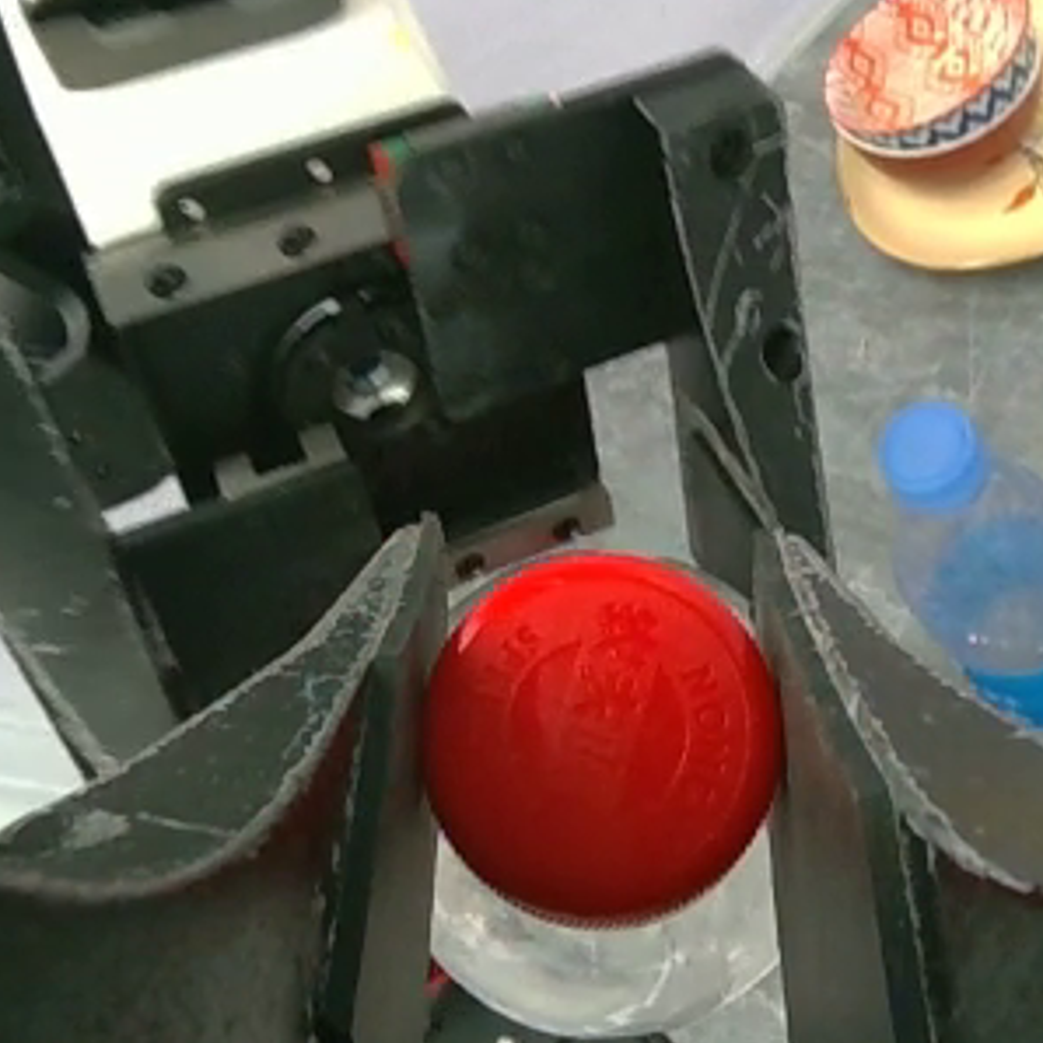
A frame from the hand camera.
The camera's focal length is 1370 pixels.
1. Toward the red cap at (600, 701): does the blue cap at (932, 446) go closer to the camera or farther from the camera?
closer
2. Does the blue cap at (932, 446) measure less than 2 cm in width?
no
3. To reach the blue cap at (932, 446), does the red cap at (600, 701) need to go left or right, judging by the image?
right
